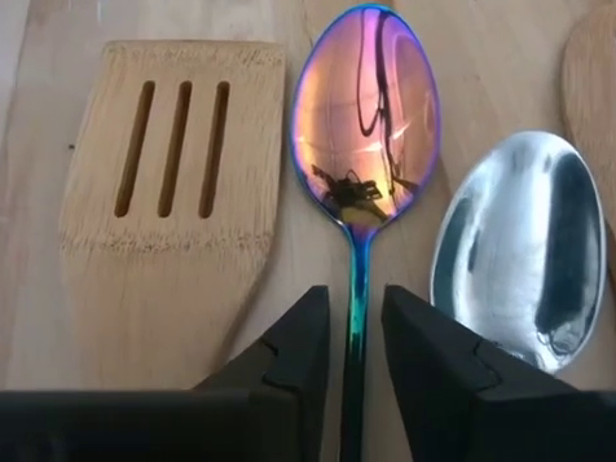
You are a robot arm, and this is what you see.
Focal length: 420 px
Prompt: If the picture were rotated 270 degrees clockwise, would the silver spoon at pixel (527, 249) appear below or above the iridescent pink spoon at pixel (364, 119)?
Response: above

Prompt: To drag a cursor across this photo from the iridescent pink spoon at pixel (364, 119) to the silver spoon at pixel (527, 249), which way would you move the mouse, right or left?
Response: right

